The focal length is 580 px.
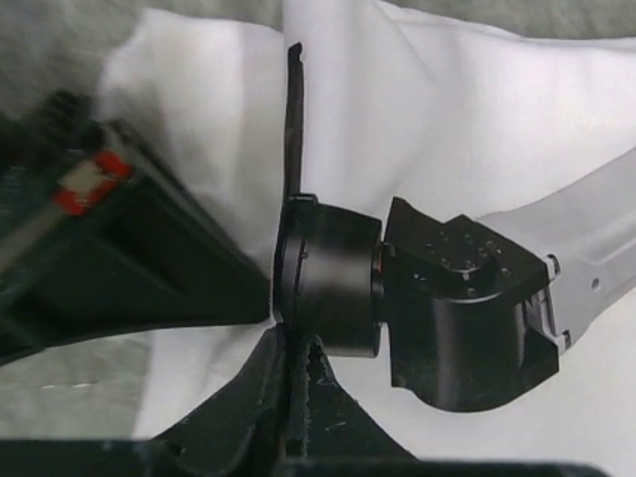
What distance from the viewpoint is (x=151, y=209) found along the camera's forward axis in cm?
17.4

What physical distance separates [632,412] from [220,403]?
183 millimetres

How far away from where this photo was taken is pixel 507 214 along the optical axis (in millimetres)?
186

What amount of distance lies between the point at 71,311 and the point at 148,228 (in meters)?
0.037

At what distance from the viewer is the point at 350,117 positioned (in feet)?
0.562

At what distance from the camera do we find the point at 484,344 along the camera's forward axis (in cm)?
15.2

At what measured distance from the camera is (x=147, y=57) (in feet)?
0.743

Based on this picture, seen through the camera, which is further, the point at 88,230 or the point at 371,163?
the point at 371,163

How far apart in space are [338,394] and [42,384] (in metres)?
0.173

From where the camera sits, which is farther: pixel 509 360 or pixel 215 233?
pixel 215 233

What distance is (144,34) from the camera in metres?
0.227

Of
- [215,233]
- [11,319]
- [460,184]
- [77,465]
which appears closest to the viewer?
[77,465]

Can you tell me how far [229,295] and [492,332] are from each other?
0.091 meters

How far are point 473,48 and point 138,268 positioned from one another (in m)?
0.143

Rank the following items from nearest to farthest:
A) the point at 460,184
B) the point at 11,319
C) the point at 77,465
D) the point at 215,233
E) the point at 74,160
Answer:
the point at 77,465, the point at 74,160, the point at 11,319, the point at 215,233, the point at 460,184

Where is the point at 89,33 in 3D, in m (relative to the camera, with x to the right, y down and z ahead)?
(-0.087, -0.078, 0.227)

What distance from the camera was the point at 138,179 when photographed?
0.513 ft

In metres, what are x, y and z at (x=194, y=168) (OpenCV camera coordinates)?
(-0.047, -0.027, 0.225)

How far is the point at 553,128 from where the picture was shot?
0.217 metres

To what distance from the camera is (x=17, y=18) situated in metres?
0.227

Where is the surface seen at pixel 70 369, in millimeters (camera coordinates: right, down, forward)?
(-99, 52, 227)

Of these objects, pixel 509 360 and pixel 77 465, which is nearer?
pixel 77 465

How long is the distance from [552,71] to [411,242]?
0.105 m
